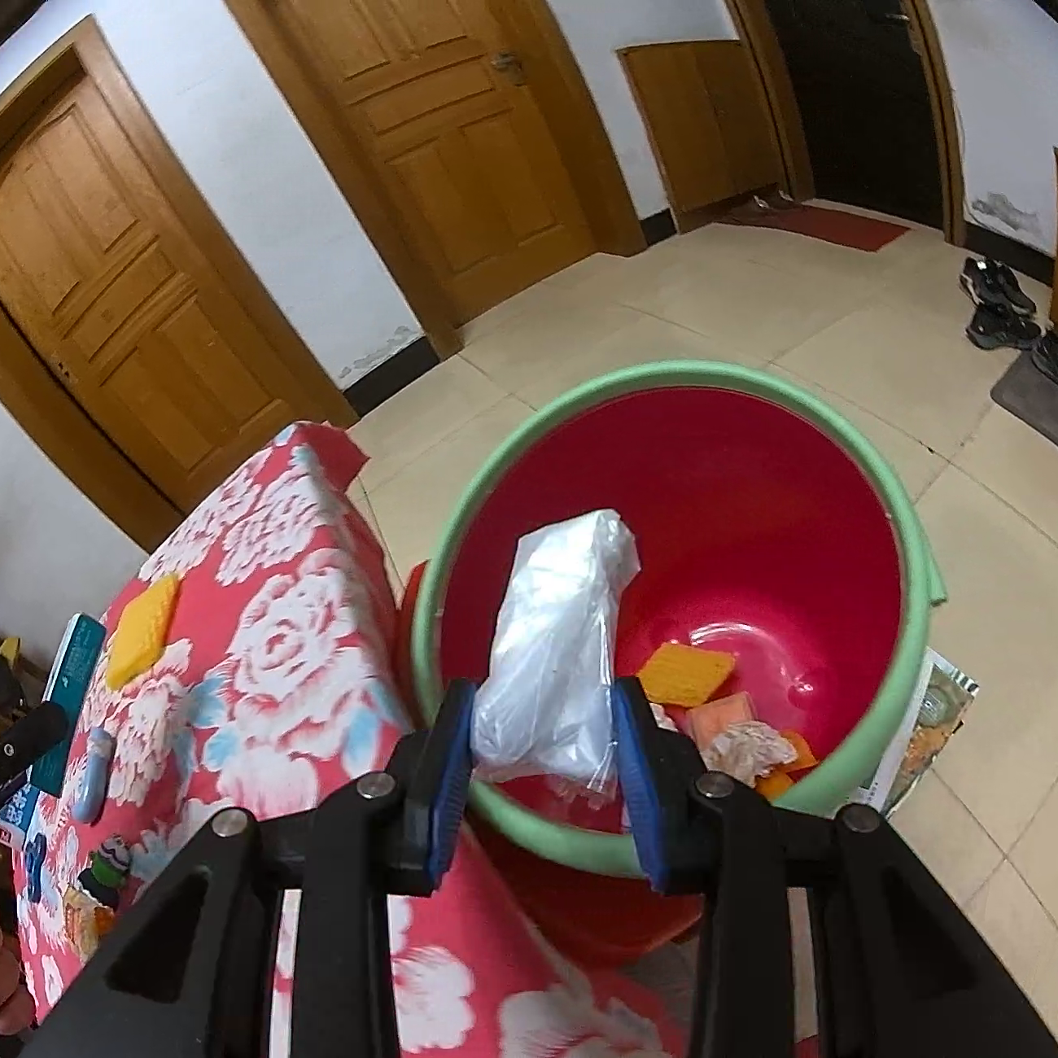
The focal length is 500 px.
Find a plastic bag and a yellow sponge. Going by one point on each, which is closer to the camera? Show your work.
Plastic bag: at (541, 718), depth ≈ 11.1 cm
Yellow sponge: at (143, 622), depth ≈ 27.9 cm
Compare the depths: 11.1 < 27.9
Closer to the camera: plastic bag
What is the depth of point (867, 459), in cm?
18.1
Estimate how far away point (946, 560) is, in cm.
61.4
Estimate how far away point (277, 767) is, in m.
0.175
